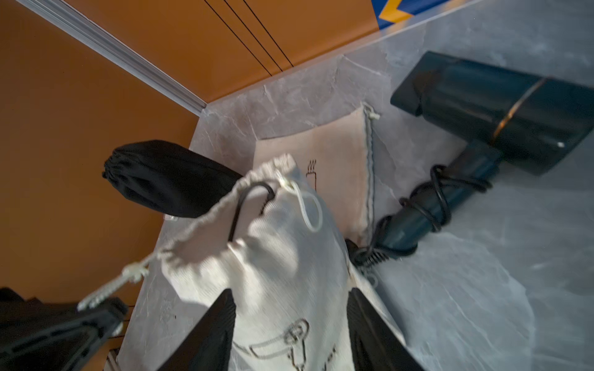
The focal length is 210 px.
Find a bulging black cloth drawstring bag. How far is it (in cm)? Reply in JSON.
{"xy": [161, 175], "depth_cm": 34.2}
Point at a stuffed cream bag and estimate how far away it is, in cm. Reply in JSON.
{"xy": [285, 268], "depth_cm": 15.3}
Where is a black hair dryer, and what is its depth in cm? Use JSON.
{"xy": [522, 117], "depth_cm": 16.4}
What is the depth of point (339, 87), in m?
0.37
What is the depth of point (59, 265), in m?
0.49
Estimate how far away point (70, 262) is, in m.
0.51
